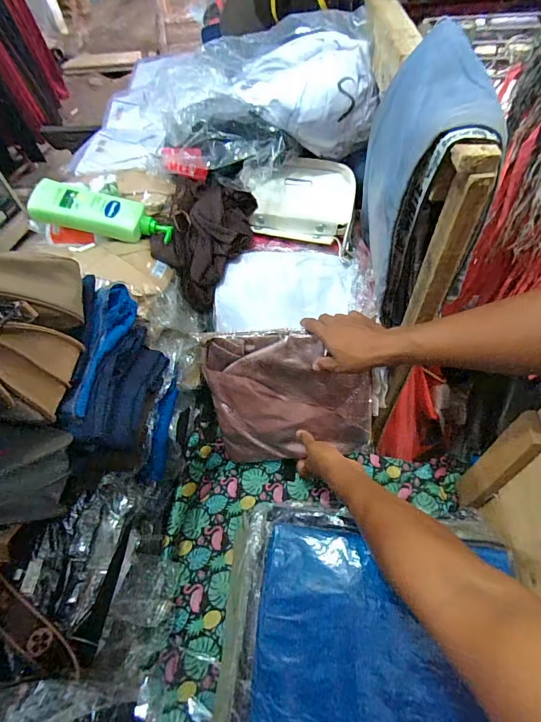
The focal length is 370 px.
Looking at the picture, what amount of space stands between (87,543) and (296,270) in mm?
505

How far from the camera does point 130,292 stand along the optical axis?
565 millimetres

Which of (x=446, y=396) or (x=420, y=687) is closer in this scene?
(x=420, y=687)

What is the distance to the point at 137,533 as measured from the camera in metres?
0.554

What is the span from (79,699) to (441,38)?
0.724 metres

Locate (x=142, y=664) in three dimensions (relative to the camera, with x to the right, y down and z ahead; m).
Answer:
(-0.189, 0.447, 0.545)

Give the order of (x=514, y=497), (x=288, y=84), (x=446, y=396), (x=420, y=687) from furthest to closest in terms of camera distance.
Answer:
(x=446, y=396)
(x=288, y=84)
(x=514, y=497)
(x=420, y=687)

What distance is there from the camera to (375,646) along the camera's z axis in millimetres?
444

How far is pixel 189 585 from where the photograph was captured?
606 millimetres

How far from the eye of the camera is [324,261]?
63.8 centimetres

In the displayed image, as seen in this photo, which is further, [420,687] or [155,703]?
[155,703]

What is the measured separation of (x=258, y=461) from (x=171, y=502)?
0.553 ft

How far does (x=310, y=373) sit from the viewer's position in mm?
601

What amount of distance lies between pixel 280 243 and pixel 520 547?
56.2cm

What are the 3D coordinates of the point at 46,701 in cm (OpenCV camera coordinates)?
(-19.5, 29.5, 32.2)

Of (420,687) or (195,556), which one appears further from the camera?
(195,556)

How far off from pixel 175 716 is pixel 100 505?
324 mm

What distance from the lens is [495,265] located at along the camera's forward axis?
22.95 inches

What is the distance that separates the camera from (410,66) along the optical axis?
0.390m

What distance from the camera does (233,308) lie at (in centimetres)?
64.9

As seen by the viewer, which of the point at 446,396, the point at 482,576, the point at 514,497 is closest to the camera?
the point at 482,576

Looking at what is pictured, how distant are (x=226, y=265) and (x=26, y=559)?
0.497 m

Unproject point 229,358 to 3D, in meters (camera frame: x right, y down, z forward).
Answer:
(-0.067, -0.004, 0.611)
